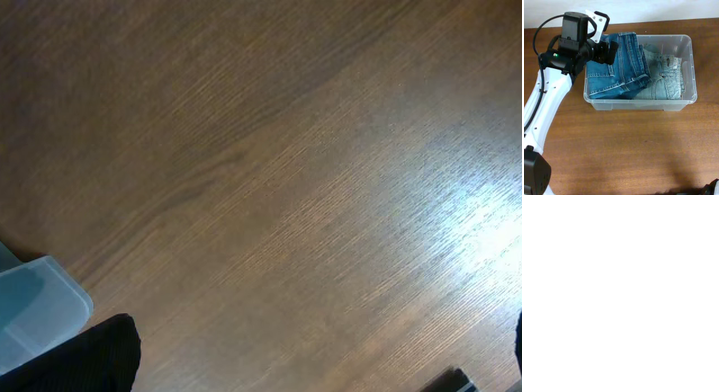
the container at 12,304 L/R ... left
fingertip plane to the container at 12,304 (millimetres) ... 156
